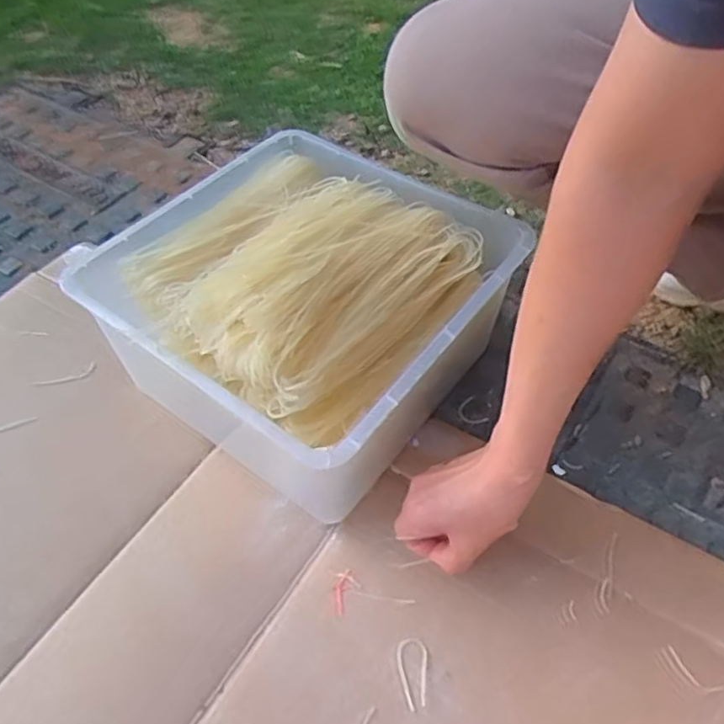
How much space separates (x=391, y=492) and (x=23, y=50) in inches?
38.47

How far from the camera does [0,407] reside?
624mm

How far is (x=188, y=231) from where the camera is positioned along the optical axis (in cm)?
57.4

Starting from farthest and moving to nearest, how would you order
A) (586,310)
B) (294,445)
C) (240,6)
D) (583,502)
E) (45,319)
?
(240,6) → (45,319) → (583,502) → (294,445) → (586,310)

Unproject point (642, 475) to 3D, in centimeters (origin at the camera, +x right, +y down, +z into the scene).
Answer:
(24.7, 9.9, 57.9)

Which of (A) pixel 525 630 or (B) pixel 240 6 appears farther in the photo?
(B) pixel 240 6

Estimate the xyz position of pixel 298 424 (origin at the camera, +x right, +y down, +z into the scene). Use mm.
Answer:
(-47, 46, 489)

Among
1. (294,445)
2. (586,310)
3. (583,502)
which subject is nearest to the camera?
(586,310)

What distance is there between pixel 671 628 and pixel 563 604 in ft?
0.255

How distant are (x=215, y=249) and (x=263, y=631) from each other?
312 mm

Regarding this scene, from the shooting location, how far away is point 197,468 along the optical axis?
1.912ft

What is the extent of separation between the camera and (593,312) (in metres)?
0.366

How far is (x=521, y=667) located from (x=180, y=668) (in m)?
0.244

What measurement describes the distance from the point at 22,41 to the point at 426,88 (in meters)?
0.909

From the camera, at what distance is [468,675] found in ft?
1.552

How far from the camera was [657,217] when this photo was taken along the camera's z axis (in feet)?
1.085

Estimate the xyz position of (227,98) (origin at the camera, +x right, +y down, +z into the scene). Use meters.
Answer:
(-0.208, -0.410, 1.000)

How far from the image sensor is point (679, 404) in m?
0.624

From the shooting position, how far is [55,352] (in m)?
0.663

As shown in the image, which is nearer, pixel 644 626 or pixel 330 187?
pixel 644 626

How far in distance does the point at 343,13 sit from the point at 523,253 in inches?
34.50

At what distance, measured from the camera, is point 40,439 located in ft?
1.977

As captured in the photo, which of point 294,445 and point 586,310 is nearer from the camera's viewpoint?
point 586,310
